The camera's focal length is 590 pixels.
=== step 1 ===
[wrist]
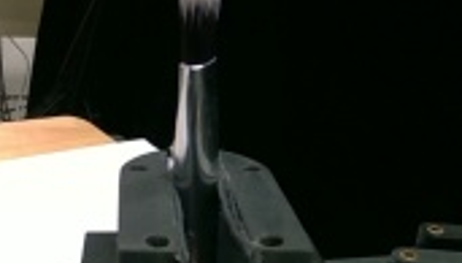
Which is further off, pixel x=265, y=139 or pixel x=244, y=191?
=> My answer is pixel x=265, y=139.
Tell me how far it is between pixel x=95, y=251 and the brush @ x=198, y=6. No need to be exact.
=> Roughly 4 cm.
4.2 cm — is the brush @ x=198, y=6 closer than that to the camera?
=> No
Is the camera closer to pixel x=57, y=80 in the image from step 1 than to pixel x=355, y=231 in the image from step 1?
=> No
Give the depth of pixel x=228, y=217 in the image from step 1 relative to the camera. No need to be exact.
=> That's 9 cm.
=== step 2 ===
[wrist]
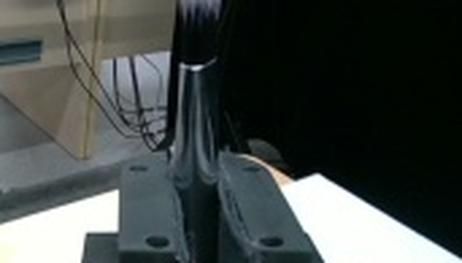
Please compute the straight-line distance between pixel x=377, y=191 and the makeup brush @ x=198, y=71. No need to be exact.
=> 148 cm
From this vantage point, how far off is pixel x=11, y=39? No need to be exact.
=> Pixel x=11, y=39 sits about 147 cm away.
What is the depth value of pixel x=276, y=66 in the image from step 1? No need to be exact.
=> About 139 cm from the camera.
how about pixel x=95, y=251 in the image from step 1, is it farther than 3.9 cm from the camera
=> Yes
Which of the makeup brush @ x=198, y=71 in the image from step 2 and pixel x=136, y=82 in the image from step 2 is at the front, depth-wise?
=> Looks like the makeup brush @ x=198, y=71 in the image from step 2.
